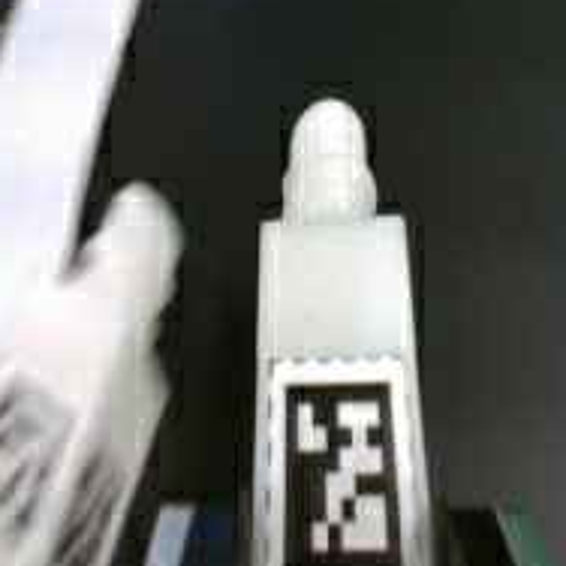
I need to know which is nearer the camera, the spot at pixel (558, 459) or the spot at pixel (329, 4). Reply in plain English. The spot at pixel (558, 459).
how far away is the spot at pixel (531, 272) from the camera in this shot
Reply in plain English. The spot at pixel (531, 272) sits about 0.161m away.
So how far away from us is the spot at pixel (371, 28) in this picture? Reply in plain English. The camera is 0.199m from the spot at pixel (371, 28).
